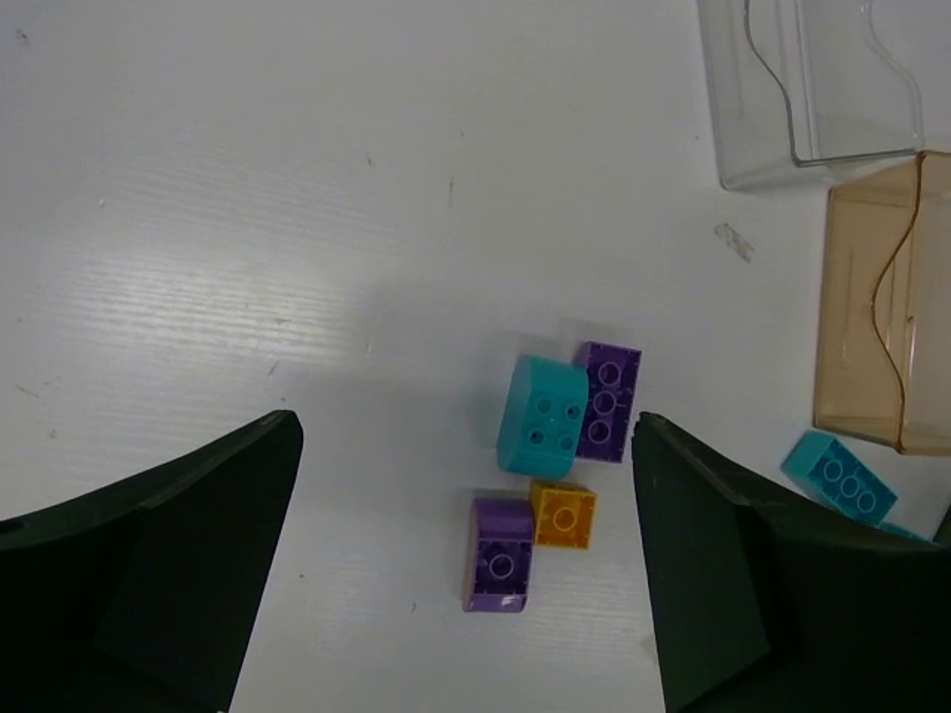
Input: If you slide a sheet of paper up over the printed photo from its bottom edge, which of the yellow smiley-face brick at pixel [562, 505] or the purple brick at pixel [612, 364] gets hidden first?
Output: the yellow smiley-face brick
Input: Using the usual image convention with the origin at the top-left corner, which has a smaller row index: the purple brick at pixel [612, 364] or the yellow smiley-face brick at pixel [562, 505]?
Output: the purple brick
